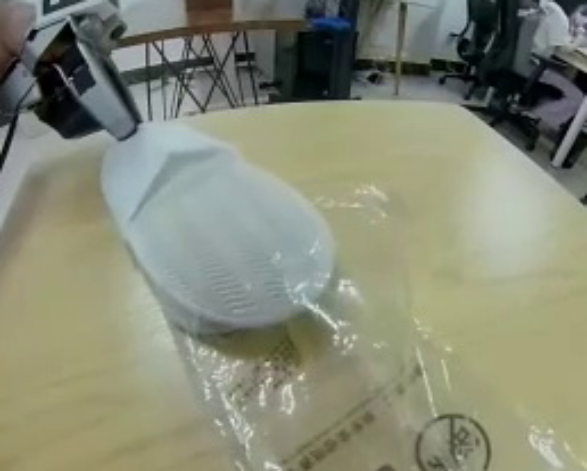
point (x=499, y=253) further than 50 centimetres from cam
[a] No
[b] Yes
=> a
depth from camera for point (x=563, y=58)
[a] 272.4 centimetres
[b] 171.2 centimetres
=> b
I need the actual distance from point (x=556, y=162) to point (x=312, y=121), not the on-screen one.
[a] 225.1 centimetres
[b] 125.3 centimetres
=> a
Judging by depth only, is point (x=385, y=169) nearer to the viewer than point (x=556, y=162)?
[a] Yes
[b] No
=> a
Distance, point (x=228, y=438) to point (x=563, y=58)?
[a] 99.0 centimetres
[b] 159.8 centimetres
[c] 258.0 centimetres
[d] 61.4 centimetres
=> c
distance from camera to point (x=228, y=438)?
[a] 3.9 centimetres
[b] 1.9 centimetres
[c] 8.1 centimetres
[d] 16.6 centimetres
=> d
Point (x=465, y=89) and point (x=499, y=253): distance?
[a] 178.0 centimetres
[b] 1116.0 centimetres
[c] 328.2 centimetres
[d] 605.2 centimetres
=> c
